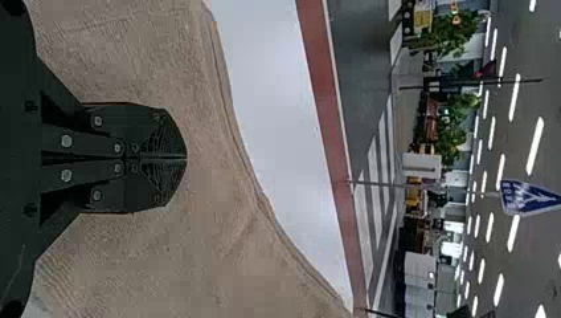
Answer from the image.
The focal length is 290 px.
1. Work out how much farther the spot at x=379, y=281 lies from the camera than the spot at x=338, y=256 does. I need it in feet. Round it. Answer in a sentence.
From the camera, the spot at x=379, y=281 is more distant than the spot at x=338, y=256 by 18 ft.
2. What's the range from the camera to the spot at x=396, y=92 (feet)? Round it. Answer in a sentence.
As far as I can tell, the spot at x=396, y=92 is 22 ft from the camera.
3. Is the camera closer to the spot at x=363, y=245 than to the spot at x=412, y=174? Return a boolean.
True
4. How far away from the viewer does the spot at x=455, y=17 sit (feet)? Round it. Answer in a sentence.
Measured from the camera, the spot at x=455, y=17 is 25 ft away.
